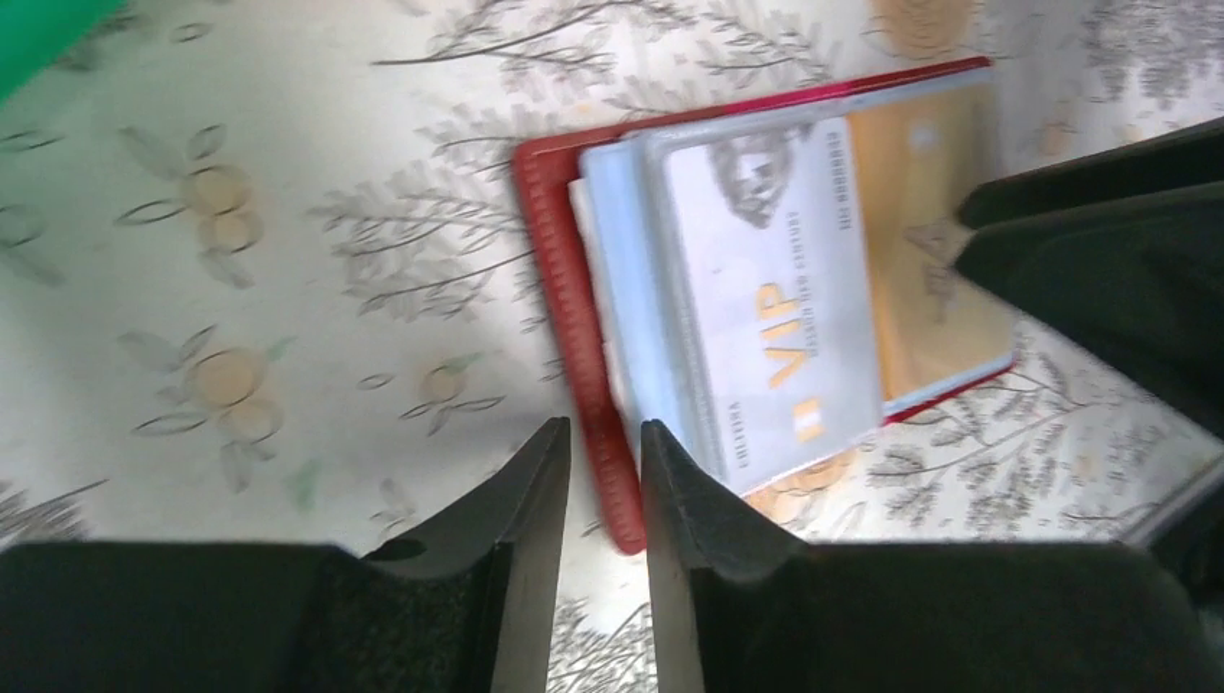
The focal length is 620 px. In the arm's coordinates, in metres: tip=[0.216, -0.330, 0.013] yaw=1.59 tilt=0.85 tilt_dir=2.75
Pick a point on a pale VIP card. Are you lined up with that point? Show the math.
Pale VIP card: pixel (762, 184)
Where the gripper would land if lowered vertically: (604, 429)
Gap right in the picture ≈ 0.039 m
Gap up in the picture ≈ 0.060 m
Picture right, in the arm's axes = (cos(yaw), sin(yaw)) = (cos(1.59), sin(1.59)) = (-0.019, 1.000)
Picture up, in the arm's axes = (-sin(yaw), cos(yaw)) = (-1.000, -0.019)
Move = gap right × picture right + gap up × picture up = 0.039 × (-0.019, 1.000) + 0.060 × (-1.000, -0.019) = (-0.061, 0.038) m
Goal = tip + move = (0.216, -0.330) + (-0.061, 0.038) = (0.155, -0.292) m
Length of the move = √((-0.061)² + 0.038²) = 0.072 m
Lined up (within 0.02 m)? 0.072 ≥ 0.02, so no
